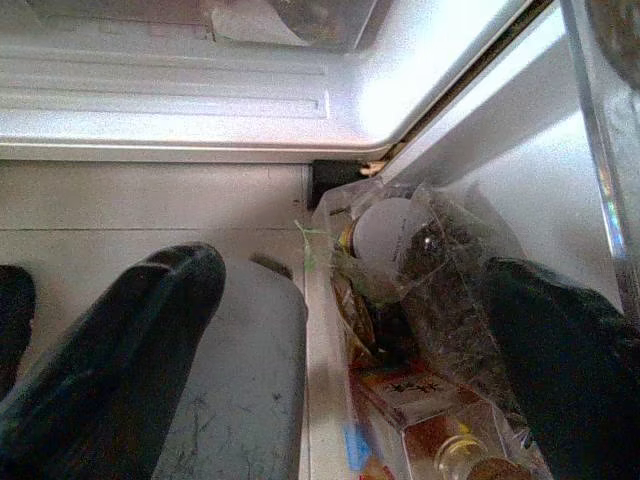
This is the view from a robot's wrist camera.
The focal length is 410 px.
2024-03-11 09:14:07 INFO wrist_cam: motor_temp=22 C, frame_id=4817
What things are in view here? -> An open fridge, a clear door bin holding plastic bags, a box and jars, a grey object by the floor, and black gripper fingers.
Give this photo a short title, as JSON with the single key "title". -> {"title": "Looking down into an open fridge door"}
Which is the closer of the two, the point at (592, 354) or the point at (448, 188)? Return JSON. -> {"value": "point at (592, 354)"}
At what distance from the camera does the door bin located at (420, 301) appear, in centimetres? Return JSON. -> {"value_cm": 33.1}
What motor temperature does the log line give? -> The log line gives a motor temperature of 22 C.
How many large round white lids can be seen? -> One white lid
